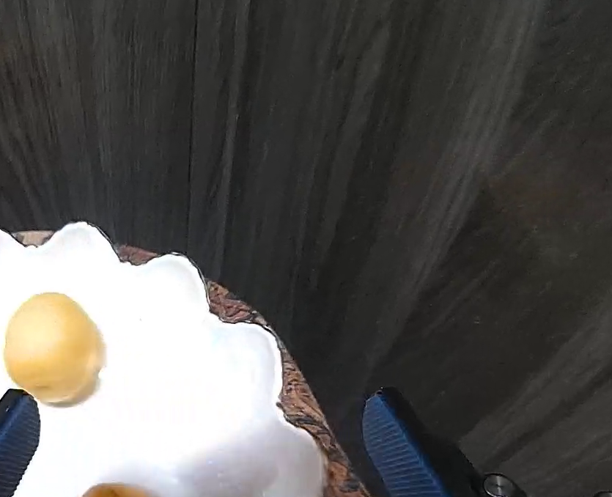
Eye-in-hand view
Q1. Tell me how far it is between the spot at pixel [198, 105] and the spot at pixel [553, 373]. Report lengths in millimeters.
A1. I get 376 millimeters.

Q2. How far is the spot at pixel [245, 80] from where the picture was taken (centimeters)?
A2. It's roughly 41.1 centimeters from the lens.

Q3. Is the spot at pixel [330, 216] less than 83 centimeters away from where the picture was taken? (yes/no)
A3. yes

